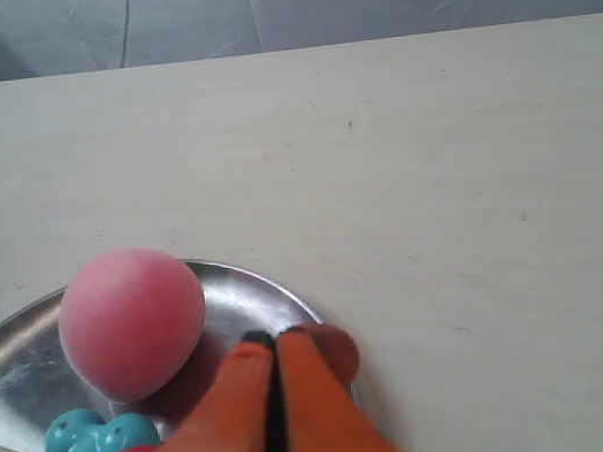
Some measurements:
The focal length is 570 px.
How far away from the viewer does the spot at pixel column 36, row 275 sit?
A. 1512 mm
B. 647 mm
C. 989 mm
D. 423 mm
D
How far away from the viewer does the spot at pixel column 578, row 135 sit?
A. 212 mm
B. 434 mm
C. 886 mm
B
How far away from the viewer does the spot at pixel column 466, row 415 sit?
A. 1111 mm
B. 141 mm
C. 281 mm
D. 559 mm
C
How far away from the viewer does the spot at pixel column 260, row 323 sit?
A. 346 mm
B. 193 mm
A
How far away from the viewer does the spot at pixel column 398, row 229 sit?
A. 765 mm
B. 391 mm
B
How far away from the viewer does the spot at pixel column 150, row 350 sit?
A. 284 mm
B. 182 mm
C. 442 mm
A
